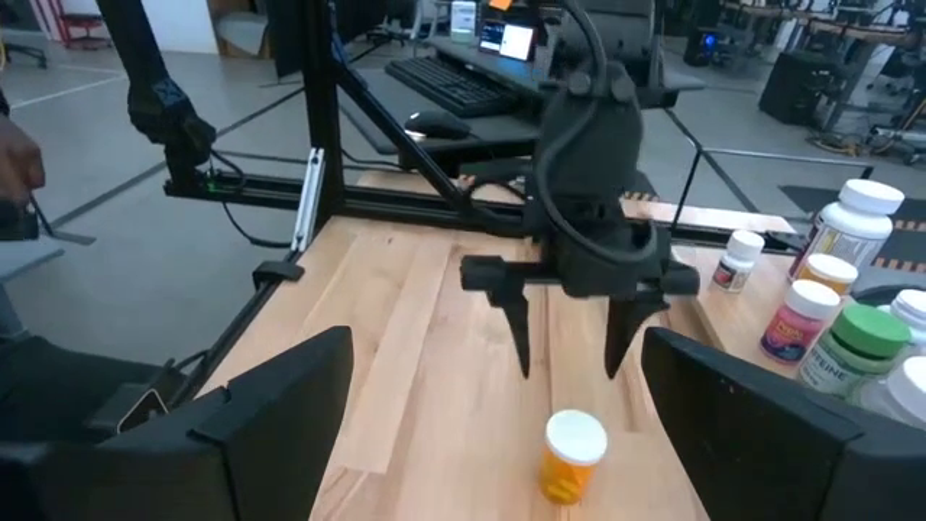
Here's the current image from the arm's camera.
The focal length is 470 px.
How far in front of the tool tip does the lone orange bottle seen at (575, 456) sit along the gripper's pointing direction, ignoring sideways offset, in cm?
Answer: Approx. 17.1 centimeters.
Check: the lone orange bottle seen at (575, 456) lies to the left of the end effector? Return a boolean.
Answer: False
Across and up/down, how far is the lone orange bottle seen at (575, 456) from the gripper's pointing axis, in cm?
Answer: Right: 7.2 centimeters; down: 19.2 centimeters.
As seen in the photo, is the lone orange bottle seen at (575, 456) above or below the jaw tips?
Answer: Below.
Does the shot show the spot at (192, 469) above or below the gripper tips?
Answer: Below.
